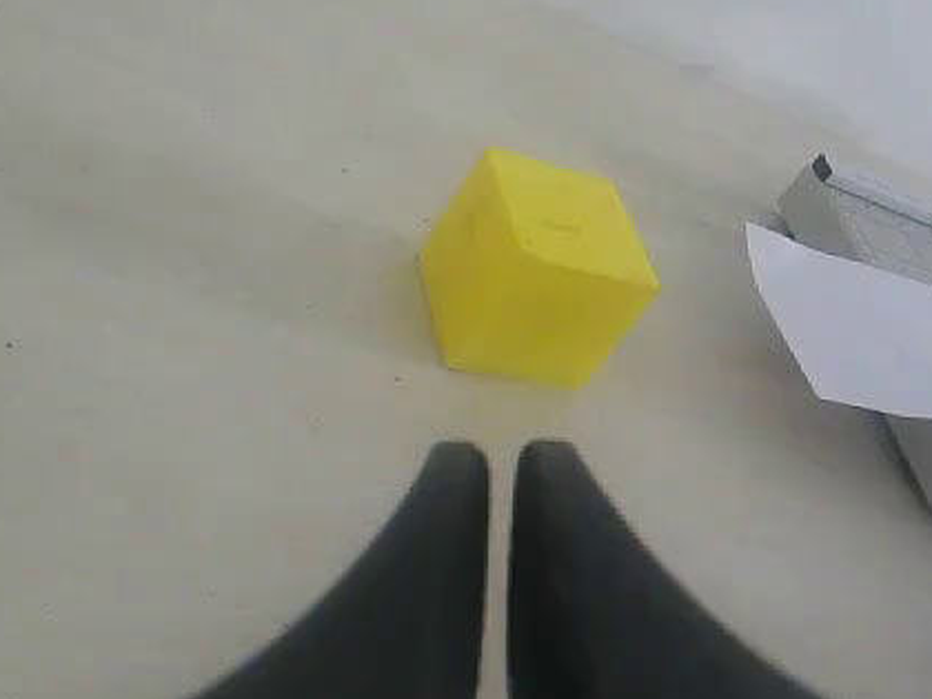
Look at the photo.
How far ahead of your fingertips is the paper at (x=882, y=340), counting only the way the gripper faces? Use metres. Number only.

0.352

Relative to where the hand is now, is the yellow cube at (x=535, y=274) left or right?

right

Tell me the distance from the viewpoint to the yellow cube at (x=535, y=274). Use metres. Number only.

0.366

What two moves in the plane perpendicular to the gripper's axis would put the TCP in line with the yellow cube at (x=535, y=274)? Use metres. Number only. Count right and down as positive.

[0.014, 0.059]

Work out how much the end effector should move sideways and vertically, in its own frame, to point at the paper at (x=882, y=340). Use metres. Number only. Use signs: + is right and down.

[0.182, 0.135]

